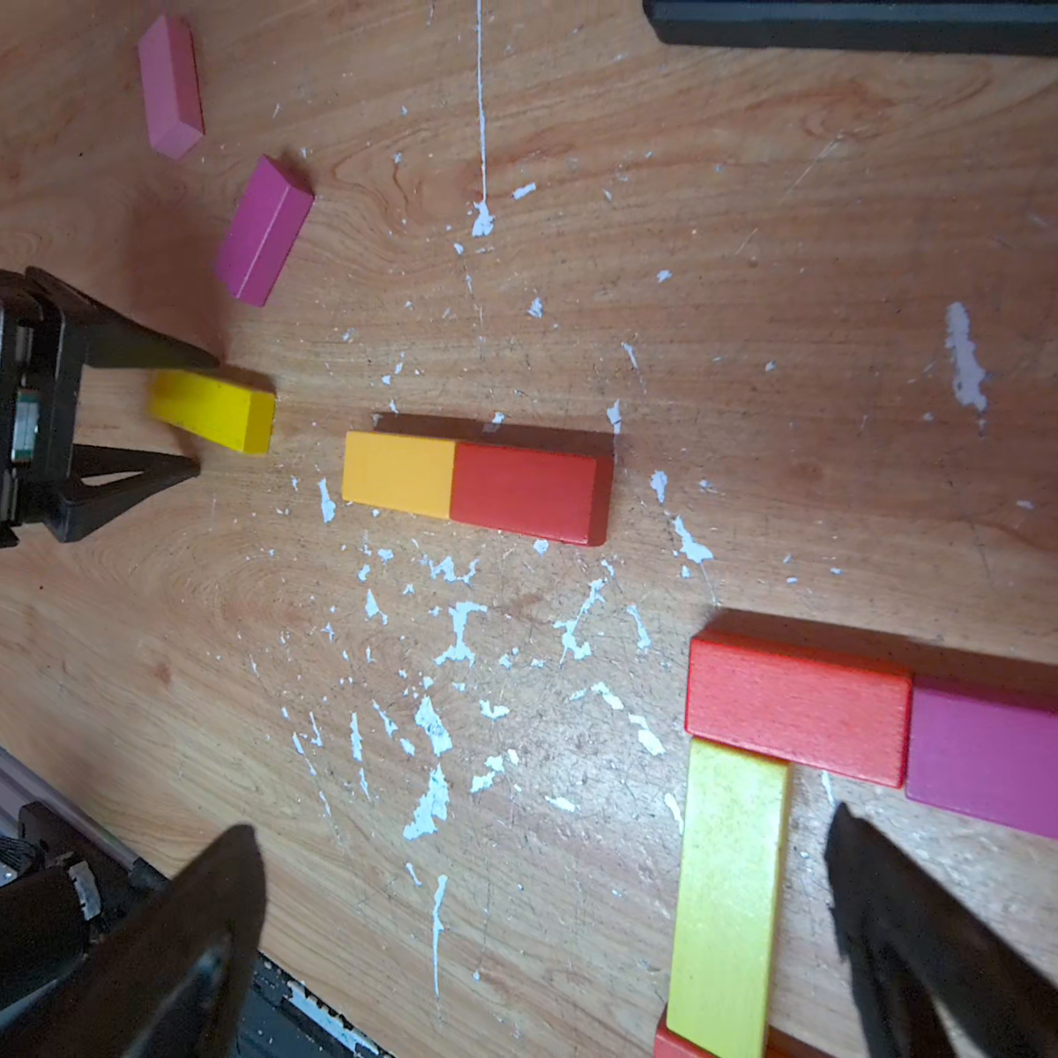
the depth at the red block near column 796, row 703 in centimeters?
=> 16.9
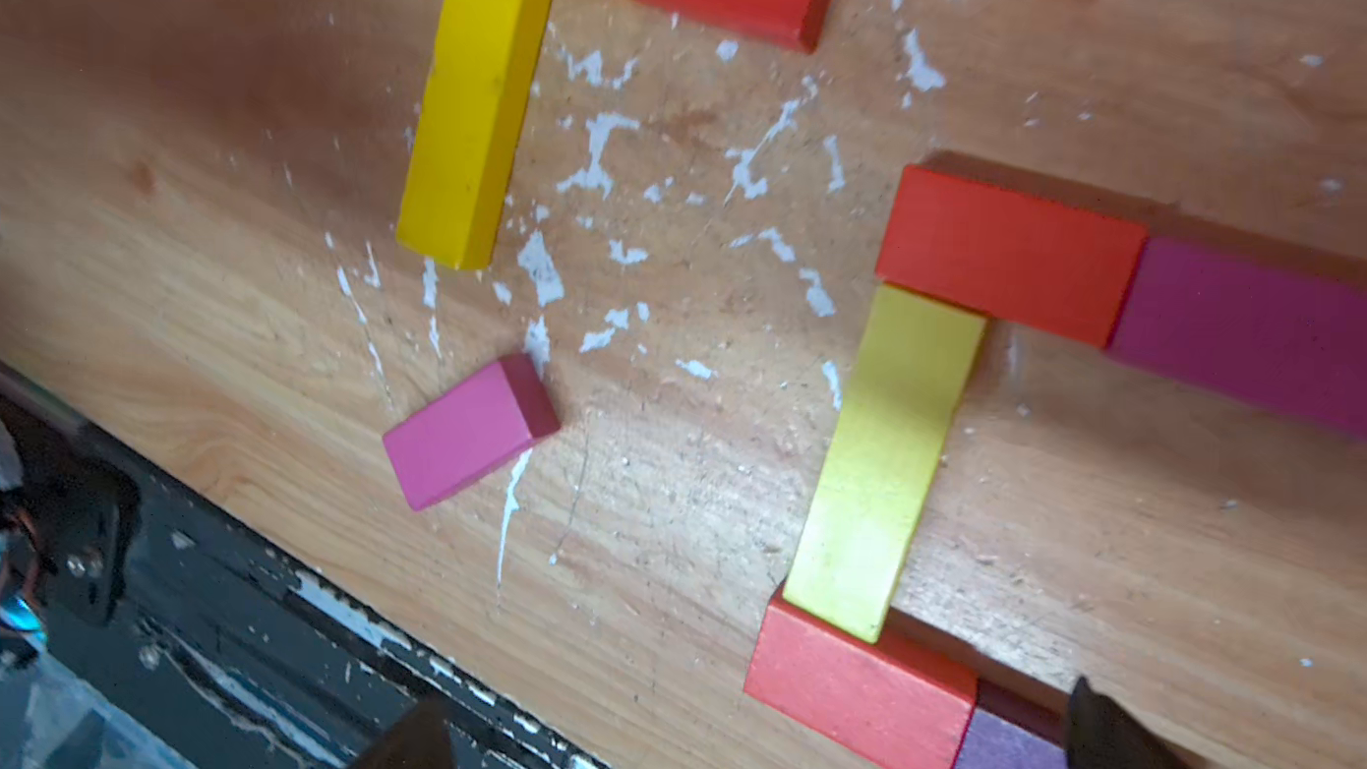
the depth at the magenta block near column 1327, row 353 in centimeters?
=> 14.4
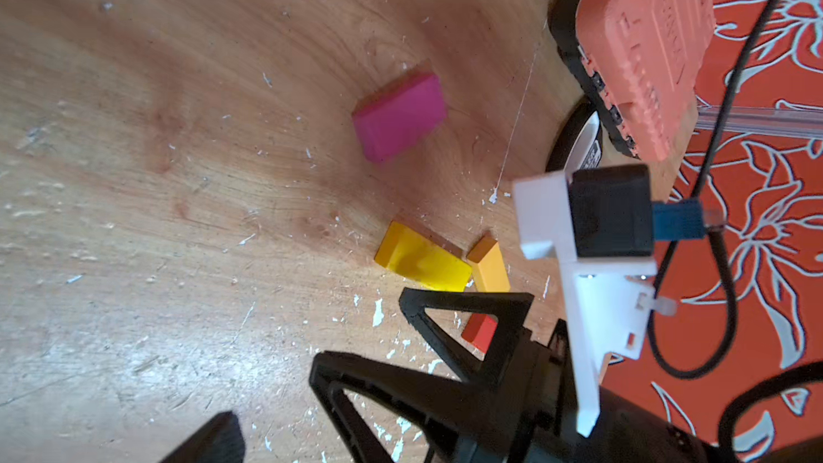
the depth at the magenta block near column 392, row 124 in centimeters?
=> 22.1
